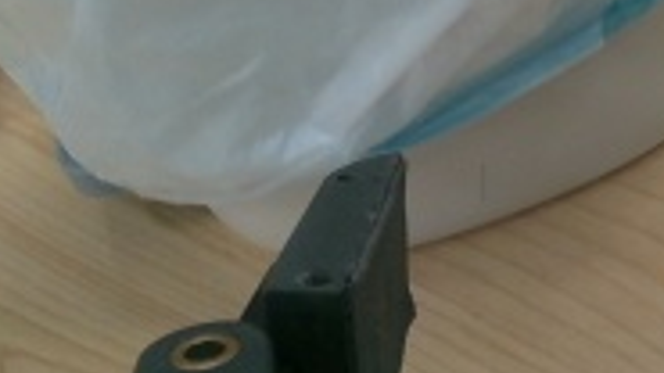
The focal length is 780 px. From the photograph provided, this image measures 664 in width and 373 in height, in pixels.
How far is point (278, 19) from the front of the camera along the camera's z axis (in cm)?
15.3

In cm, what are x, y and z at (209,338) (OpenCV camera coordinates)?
(-1.0, 1.4, 7.3)

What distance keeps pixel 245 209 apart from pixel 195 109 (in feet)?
0.19

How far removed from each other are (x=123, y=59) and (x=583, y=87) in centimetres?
10.8

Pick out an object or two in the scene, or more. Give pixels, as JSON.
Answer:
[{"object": "bin", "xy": [583, 80]}]

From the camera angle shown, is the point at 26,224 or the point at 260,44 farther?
the point at 26,224

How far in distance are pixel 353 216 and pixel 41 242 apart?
0.649 feet

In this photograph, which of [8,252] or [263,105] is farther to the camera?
[8,252]

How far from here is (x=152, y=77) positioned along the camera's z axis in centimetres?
16.0

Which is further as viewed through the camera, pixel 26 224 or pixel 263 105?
pixel 26 224

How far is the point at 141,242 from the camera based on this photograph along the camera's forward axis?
0.25m

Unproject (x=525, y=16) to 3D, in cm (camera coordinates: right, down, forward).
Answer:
(3.6, -3.2, 14.1)

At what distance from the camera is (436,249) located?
222 mm

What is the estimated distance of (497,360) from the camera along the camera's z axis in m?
0.19

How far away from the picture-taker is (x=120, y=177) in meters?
0.20

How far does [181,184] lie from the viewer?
18.5 centimetres

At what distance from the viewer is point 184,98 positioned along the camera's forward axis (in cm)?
16.4
